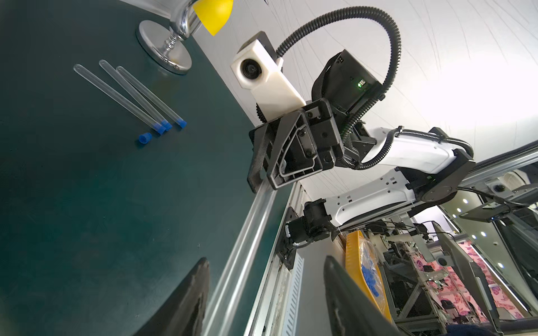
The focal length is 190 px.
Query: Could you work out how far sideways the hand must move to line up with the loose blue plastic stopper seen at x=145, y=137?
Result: 8.7 inches to the left
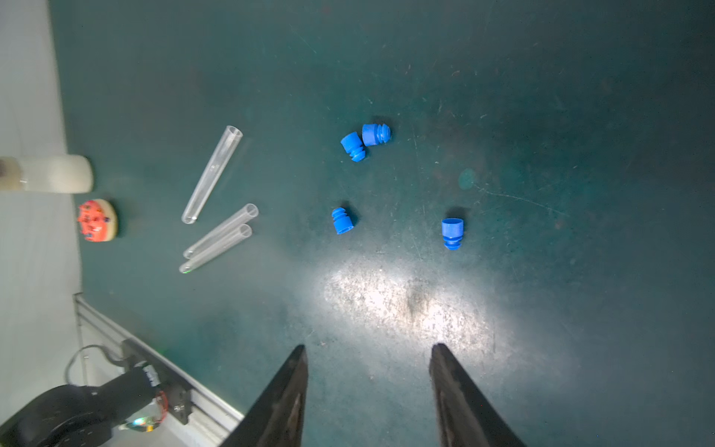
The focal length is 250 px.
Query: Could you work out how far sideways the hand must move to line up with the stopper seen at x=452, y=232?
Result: 2.5 inches to the right
